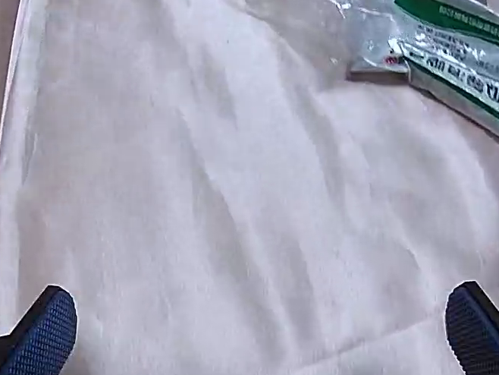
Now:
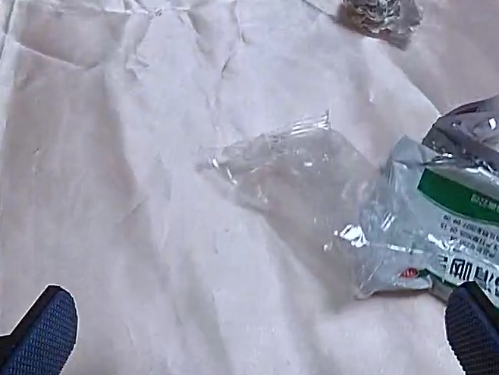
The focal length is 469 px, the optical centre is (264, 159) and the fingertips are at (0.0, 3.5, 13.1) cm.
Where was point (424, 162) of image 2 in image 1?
out of view
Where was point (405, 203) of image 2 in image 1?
[384, 13]
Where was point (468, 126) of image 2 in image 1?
out of view
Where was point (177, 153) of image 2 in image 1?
out of view
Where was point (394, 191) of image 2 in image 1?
[374, 3]
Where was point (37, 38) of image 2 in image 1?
out of view
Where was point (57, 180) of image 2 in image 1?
out of view
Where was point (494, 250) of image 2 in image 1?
[464, 54]
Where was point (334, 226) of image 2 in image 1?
[325, 21]
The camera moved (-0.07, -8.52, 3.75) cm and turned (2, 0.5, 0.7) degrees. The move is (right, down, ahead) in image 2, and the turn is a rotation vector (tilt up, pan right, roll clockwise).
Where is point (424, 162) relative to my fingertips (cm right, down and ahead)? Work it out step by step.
In image 1: out of view, so can't triangulate
Depth by eye ≈ 18.7 cm
Right of the camera ≈ 6.6 cm
Down from the camera ≈ 0.1 cm
From the fingertips = (right, down, depth) - fingertips = (6.6, 0.1, 18.7) - (0.0, 3.5, 13.1) = (6.6, -3.4, 5.6) cm
Between the fingers? no
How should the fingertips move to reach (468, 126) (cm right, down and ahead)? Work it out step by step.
In image 1: out of view, so can't triangulate
Depth by eye ≈ 19.8 cm
Right of the camera ≈ 9.2 cm
Down from the camera ≈ -1.5 cm
From the fingertips = (right, down, depth) - fingertips = (9.2, -1.5, 19.8) - (0.0, 3.5, 13.1) = (9.2, -5.0, 6.7) cm
Between the fingers? no
